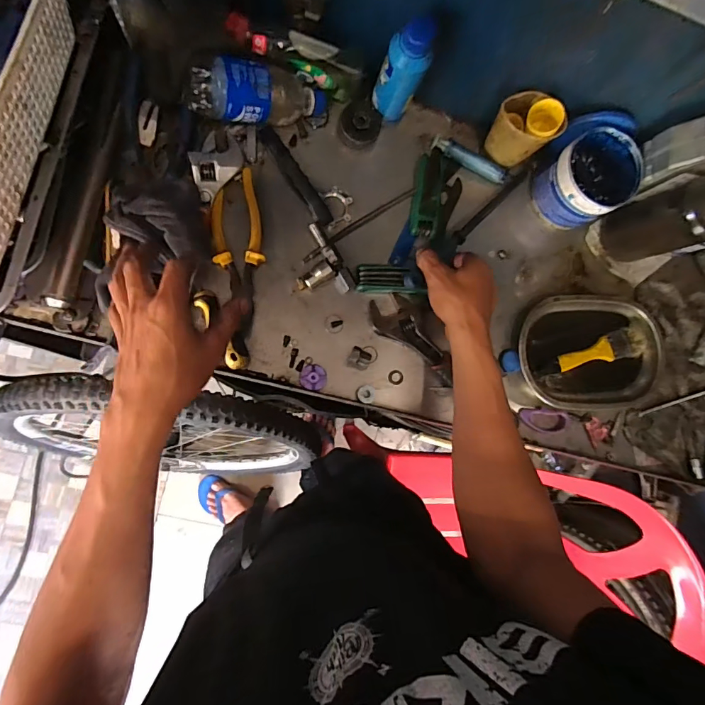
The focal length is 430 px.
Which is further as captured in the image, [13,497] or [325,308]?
[13,497]

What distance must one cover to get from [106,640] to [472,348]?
1.298 feet

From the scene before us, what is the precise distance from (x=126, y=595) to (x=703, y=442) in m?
0.749

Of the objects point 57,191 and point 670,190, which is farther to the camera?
point 670,190

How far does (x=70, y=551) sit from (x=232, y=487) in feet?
3.445

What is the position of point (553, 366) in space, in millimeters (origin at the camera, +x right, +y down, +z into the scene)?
(281, 19, 604)

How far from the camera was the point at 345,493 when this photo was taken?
56.8 centimetres

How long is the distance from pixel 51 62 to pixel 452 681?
1.831ft

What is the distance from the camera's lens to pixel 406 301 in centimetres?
57.9

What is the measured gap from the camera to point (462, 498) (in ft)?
1.433

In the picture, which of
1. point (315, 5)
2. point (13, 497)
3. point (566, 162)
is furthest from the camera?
point (13, 497)

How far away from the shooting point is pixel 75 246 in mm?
481

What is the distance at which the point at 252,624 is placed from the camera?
0.308 meters

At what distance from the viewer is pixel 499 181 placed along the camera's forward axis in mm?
603

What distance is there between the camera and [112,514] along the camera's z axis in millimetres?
321

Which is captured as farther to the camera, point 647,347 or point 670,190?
point 647,347

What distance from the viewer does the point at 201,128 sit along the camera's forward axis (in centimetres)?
54.4

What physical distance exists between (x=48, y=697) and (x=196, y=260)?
1.268 feet

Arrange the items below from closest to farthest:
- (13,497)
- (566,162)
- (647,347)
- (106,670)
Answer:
(106,670)
(566,162)
(647,347)
(13,497)

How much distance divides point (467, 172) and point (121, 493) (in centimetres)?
56.9

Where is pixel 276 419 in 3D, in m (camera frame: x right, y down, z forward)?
(-0.144, 0.128, 0.825)

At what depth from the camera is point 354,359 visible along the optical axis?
0.545 metres

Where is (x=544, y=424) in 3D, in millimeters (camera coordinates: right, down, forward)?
(266, 100, 600)
